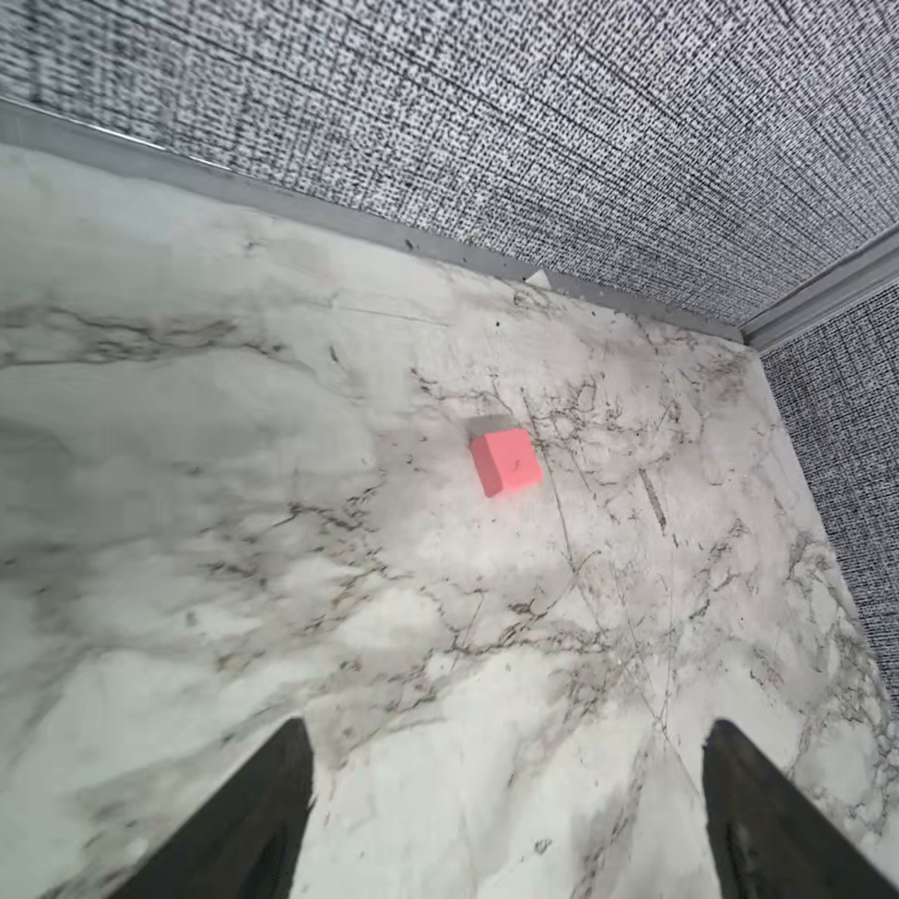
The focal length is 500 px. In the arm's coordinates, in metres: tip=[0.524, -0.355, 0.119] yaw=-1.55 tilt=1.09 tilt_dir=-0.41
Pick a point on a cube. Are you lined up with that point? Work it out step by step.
Cube: at (507, 461)
Where the gripper would land if lowered vertically: (299, 746)
Gap right in the image ~ 0.078 m
Gap up in the image ~ 0.118 m
Image right, in the arm's axes = (cos(yaw), sin(yaw)) = (cos(-1.55), sin(-1.55)) = (0.021, -1.000)
Image up, in the arm's axes = (-sin(yaw), cos(yaw)) = (1.000, 0.021)
Move = gap right * image right + gap up * image up = 0.078 * (0.021, -1.000) + 0.118 * (1.000, 0.021) = (0.120, -0.076) m
New position = tip + move = (0.524, -0.355) + (0.120, -0.076) = (0.644, -0.431) m
Distance to move = sqrt(0.120**2 + (-0.076)**2) = 0.142 m
Lined up (within 0.02 m)? 0.142 >= 0.02, so no
